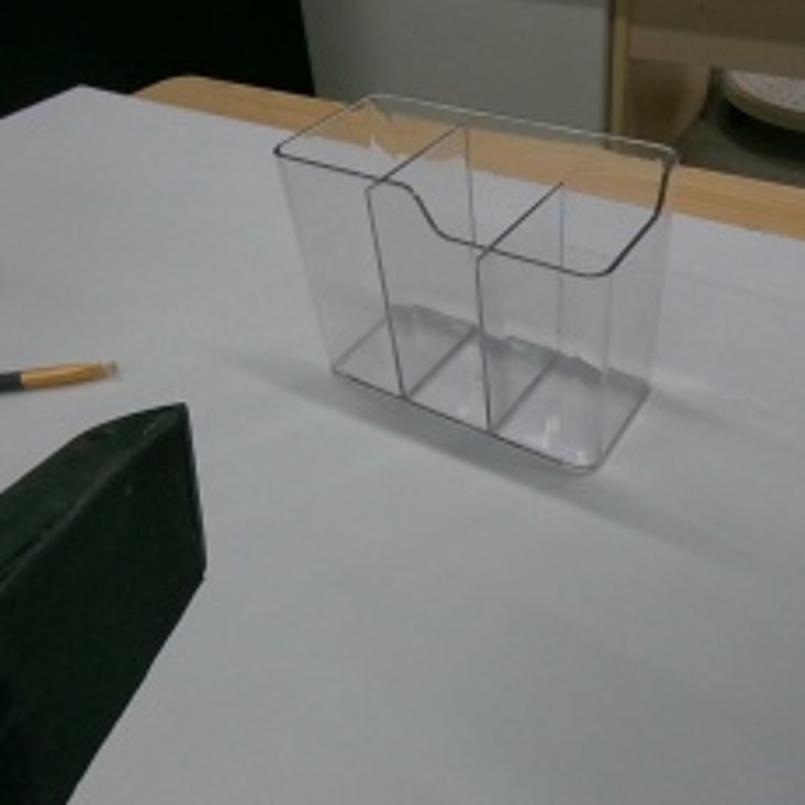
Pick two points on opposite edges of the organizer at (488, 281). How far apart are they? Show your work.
Physical size ≈ 11.3 cm
Edge pixels: (435, 411), (491, 112)
Apparent size = √((491 − 435)² + (411 − 112)²) = 304 px
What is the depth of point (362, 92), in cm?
173.2
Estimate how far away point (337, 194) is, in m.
0.254
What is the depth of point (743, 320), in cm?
33.6
